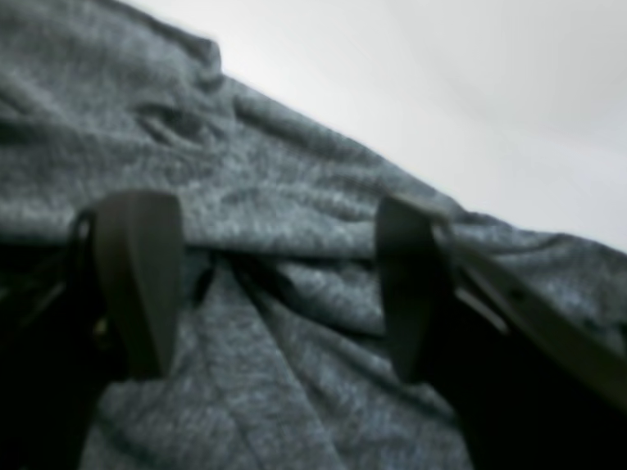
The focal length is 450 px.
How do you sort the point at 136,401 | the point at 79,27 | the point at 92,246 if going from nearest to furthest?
the point at 92,246 < the point at 136,401 < the point at 79,27

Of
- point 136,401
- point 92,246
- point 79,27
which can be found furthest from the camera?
point 79,27

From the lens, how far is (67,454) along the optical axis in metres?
0.07

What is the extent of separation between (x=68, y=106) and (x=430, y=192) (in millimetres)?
181

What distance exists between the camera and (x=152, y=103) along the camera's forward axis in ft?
0.69

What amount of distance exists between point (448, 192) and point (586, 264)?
0.07 meters

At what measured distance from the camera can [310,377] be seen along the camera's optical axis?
19.0 cm

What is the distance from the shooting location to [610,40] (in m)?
0.30

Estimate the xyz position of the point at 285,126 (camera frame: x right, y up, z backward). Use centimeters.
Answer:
(-1.5, 5.6, -23.7)

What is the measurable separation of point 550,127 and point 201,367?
0.23m

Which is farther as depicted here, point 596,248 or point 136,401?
point 596,248

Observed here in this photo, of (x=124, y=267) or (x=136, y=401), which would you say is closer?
(x=124, y=267)

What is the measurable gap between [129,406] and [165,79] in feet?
0.50

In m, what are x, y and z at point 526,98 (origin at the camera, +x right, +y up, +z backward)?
(0.121, 0.078, -0.273)

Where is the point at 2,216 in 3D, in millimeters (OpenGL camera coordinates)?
(-121, 7, -166)

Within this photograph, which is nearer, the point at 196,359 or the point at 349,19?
the point at 196,359

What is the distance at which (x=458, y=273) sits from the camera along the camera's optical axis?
0.08 meters

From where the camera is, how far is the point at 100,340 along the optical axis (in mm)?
80

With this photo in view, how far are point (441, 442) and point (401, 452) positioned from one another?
0.062 feet

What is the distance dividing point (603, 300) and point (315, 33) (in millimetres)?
199

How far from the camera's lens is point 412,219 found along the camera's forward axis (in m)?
0.09

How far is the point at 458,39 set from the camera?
27.7 cm

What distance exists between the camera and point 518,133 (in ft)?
0.86
